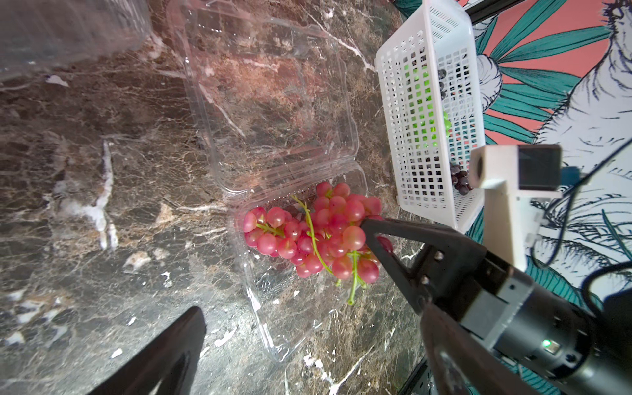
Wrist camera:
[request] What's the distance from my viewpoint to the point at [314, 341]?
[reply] 27.8 cm.
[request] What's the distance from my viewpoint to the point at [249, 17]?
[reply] 23.4 cm.
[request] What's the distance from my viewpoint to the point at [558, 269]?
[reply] 47.0 cm.
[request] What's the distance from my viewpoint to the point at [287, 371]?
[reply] 24.9 cm.
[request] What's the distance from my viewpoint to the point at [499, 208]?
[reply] 15.8 cm.
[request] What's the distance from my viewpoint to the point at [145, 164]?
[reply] 17.0 cm.
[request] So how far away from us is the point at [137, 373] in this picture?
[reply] 6.2 cm.
